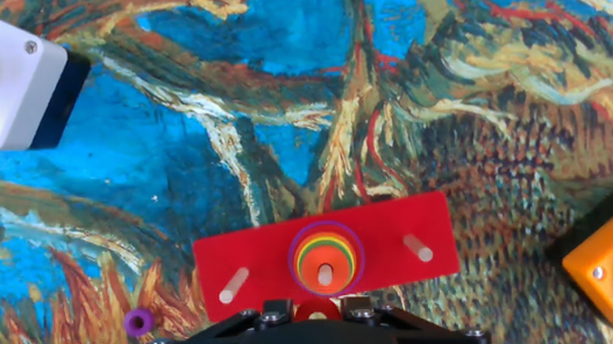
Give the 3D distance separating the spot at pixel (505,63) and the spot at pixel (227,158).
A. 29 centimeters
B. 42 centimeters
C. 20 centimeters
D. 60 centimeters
C.
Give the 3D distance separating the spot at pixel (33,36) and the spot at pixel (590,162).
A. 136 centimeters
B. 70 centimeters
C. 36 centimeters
C.
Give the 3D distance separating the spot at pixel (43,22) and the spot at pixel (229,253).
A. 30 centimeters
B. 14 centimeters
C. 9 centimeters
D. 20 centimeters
D.
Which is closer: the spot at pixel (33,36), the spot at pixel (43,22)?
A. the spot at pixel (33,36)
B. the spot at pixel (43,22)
A.
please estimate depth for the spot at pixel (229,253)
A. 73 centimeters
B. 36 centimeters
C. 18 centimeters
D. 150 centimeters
B.
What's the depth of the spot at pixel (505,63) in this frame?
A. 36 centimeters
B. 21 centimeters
A.
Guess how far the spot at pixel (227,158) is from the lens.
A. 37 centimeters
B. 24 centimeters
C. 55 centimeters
A.
